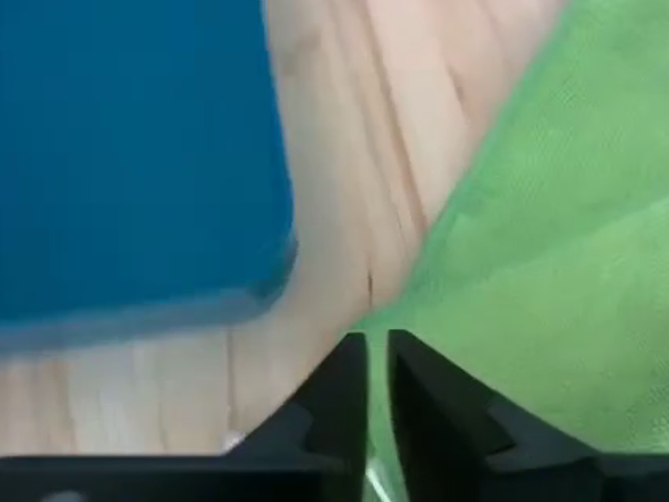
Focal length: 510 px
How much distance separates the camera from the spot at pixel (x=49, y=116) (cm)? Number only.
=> 19
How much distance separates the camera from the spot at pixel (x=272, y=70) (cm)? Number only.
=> 20
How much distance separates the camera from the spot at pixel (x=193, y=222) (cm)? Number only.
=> 18
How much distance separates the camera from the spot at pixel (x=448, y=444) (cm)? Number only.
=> 7
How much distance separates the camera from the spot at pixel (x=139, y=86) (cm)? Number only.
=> 20
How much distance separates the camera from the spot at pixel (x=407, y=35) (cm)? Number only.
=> 20
